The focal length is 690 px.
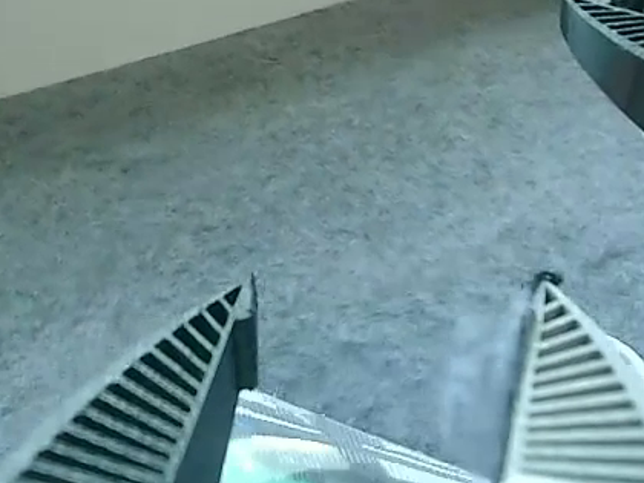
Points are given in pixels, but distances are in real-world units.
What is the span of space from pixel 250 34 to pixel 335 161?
182mm

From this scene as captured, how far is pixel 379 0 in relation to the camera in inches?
23.68

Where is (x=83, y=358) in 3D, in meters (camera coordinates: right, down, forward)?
(-0.110, 0.054, 0.319)

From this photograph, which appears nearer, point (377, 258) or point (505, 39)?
point (377, 258)

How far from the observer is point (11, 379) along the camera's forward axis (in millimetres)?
309

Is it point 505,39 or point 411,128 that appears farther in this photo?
point 505,39

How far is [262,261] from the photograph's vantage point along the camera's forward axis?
366 mm

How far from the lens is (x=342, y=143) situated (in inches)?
17.54

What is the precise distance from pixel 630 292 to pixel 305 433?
179 mm

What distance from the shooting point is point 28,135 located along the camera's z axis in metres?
0.443

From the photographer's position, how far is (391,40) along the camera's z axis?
54.8cm

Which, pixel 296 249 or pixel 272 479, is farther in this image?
pixel 296 249

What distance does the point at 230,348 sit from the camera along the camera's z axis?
122 mm

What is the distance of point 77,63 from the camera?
1.669ft

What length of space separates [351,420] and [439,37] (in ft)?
1.171

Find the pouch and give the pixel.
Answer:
(377, 479)

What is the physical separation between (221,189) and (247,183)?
16 mm

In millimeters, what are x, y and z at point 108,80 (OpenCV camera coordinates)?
(-157, -118, 496)
